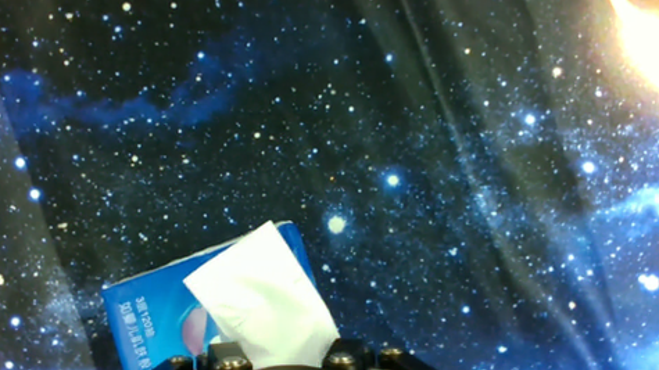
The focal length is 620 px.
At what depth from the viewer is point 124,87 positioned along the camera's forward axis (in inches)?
12.82

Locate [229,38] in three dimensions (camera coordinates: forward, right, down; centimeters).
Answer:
(33.1, -5.3, -7.8)

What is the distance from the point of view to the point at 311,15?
0.334m

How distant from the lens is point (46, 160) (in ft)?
1.051

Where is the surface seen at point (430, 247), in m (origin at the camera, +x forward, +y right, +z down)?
(0.332, 0.053, 0.033)

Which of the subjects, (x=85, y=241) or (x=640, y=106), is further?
(x=640, y=106)

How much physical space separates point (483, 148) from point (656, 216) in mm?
98

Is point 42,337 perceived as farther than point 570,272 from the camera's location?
No

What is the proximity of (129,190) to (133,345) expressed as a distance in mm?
86

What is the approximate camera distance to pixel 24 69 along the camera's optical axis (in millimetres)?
323

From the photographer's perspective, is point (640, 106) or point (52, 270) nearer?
point (52, 270)

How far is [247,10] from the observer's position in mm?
332

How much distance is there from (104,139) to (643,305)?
0.967 ft

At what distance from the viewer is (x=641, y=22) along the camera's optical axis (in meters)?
0.347

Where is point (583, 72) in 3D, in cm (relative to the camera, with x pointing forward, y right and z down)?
(34.3, 13.4, -5.9)

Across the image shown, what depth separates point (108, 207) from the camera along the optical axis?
1.056 ft

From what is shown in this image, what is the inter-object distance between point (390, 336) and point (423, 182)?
0.270ft

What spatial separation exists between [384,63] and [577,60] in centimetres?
10.2

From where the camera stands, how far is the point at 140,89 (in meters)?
0.326

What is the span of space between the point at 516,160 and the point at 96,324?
0.236 meters

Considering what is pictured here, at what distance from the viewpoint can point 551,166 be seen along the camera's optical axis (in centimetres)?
33.9
